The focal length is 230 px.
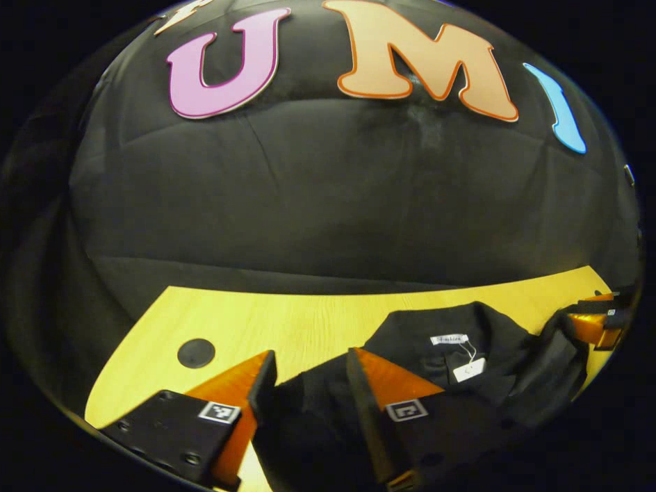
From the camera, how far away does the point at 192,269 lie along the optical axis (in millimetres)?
397

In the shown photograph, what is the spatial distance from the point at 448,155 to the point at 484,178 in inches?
3.13

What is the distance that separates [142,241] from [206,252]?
0.20m

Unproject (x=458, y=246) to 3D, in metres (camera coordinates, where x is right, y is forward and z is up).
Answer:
(0.227, 0.335, 0.000)

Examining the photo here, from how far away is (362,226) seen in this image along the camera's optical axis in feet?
1.12

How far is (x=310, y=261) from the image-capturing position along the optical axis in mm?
372

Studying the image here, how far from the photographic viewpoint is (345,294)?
374 mm

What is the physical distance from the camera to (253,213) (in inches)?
13.61

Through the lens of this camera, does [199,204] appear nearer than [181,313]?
No

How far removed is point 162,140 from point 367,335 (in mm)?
523

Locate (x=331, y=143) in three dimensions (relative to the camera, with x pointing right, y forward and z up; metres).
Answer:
(0.007, 0.288, 0.169)

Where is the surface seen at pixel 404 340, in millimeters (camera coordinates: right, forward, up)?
(85, 211, -117)

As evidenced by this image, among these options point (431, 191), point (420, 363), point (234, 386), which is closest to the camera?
point (234, 386)

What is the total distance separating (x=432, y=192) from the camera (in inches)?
11.89

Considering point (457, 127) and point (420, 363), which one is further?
point (457, 127)

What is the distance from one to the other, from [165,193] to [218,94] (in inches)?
9.53

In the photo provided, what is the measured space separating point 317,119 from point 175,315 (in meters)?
0.39

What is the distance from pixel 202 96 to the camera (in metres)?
0.25

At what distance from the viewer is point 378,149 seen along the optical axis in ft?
0.93

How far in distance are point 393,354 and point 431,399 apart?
0.474 feet

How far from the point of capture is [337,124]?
10.73 inches

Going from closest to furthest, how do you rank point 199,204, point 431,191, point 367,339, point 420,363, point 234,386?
point 234,386
point 420,363
point 367,339
point 431,191
point 199,204

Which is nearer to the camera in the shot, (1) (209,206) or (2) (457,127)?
(2) (457,127)
